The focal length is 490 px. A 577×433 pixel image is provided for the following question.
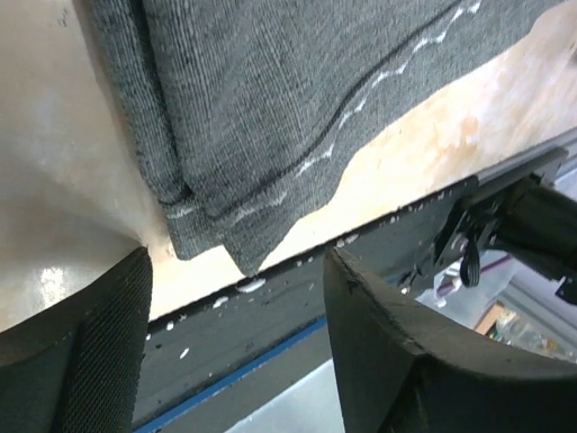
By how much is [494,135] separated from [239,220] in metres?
0.229

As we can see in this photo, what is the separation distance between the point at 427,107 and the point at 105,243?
15.9 cm

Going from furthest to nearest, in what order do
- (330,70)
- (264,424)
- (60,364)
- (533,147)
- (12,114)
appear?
1. (533,147)
2. (264,424)
3. (330,70)
4. (12,114)
5. (60,364)

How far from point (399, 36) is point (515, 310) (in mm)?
656

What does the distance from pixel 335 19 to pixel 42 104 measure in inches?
3.53

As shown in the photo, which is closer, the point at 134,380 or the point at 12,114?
the point at 12,114

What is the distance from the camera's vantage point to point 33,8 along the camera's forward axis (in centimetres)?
8.3

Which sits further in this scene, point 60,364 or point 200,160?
point 200,160

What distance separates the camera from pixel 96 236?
12.9 cm

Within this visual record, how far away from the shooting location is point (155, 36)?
9.9cm

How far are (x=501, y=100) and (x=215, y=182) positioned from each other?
0.707 ft

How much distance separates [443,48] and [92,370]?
174mm

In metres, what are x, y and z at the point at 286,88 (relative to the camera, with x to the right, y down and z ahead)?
(-0.001, -0.038, 0.144)

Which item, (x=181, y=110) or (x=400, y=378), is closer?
(x=400, y=378)

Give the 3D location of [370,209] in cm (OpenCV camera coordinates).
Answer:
(4.1, -0.4, 25.3)

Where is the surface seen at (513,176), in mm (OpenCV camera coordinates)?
(168, -31, 384)

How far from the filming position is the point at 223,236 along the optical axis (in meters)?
0.152

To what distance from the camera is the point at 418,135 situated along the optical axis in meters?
0.238

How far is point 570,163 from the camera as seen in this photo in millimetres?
556

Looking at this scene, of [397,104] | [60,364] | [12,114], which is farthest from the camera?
[397,104]

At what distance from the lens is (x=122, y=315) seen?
0.353 feet

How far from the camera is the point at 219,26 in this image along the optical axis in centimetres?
11.3

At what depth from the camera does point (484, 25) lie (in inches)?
8.19
